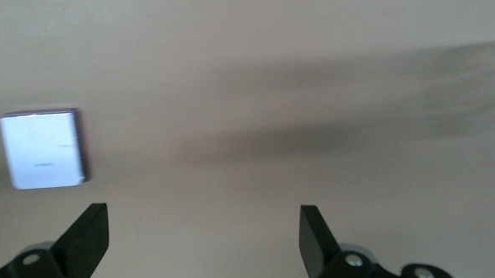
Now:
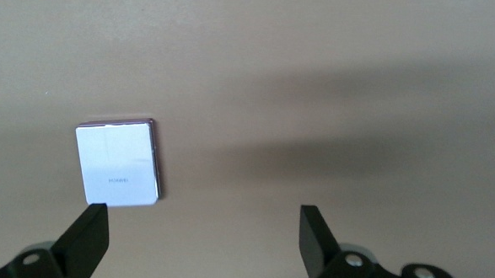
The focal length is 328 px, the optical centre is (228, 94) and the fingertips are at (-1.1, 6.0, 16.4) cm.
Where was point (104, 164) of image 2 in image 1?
[29, 150]
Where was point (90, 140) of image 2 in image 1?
[15, 128]
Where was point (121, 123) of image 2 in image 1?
[45, 113]
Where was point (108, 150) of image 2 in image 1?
[32, 137]
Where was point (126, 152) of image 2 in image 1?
[50, 139]
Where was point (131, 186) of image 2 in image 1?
[55, 169]
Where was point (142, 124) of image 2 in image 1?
[66, 113]
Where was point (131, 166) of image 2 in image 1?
[55, 151]
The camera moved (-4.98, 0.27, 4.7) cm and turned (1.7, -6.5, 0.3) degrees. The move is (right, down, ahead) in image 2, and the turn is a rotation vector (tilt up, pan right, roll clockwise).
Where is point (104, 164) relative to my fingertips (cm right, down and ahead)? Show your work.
Match in image 1: (29, 150)
Lens distortion: small
Without the rotation = (29, 150) rotated by (-1.7, 6.5, -0.3) degrees = (76, 157)
Parallax in x = 76 - 104 = -28 px
Pixels from centre = 76 - 228 = -152 px
Depth = (focal length · move right - pixels from centre · move ahead) / parallax = (328 · (-4.98) - (-152) · 4.7) / (-28) = (-1633.44 - (-714.4)) / (-28) = -919.04 / (-28) = 32.8 cm
Right of the camera = (x - centre x) · depth / focal length = (104 - 228) · 32.8 / 328 = -12.4 cm
Down from the camera = (y - centre y) · depth / focal length = (164 - 94) · 32.8 / 328 = 7.0 cm
From the fingertips = (right, down, depth) - fingertips = (-12.4, 7.0, 32.8) - (-1.1, 6.0, 16.4) = (-11.3, 1.0, 16.4) cm
Between the fingers? no
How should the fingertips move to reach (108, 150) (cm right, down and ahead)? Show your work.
Match in image 1: (32, 137)
Lens distortion: small
Without the rotation = (32, 137) rotated by (-1.7, 6.5, -0.3) degrees = (79, 145)
Parallax in x = 79 - 108 = -29 px
Pixels from centre = 79 - 228 = -149 px
Depth = (focal length · move right - pixels from centre · move ahead) / parallax = (328 · (-4.98) - (-149) · 4.7) / (-29) = (-1633.44 - (-700.3)) / (-29) = -933.14 / (-29) = 32.2 cm
Right of the camera ≈ -11.9 cm
Down from the camera ≈ 5.5 cm
From the fingertips = (right, down, depth) - fingertips = (-11.9, 5.5, 32.2) - (-1.1, 6.0, 16.4) = (-10.8, -0.5, 15.8) cm
Between the fingers? no
